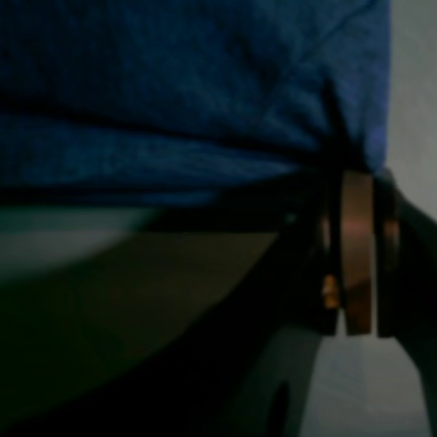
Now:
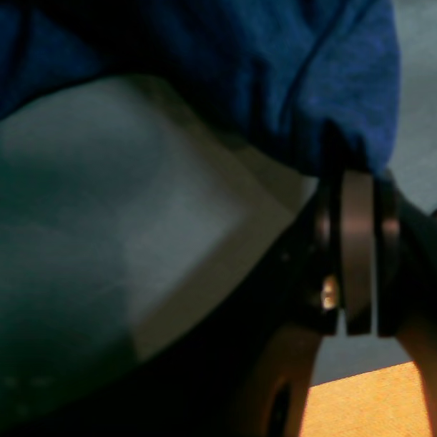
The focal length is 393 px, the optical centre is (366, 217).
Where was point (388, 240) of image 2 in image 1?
on the gripper
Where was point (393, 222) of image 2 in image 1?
on the gripper
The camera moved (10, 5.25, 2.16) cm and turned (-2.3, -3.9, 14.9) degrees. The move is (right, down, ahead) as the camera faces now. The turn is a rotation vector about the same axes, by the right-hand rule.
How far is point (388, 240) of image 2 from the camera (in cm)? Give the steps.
Same point in image 1: it moves with the camera, so can't triangulate
Estimated depth ~ 9.1 cm
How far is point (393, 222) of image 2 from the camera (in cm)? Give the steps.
Same point in image 1: it moves with the camera, so can't triangulate
Estimated depth ~ 9.3 cm
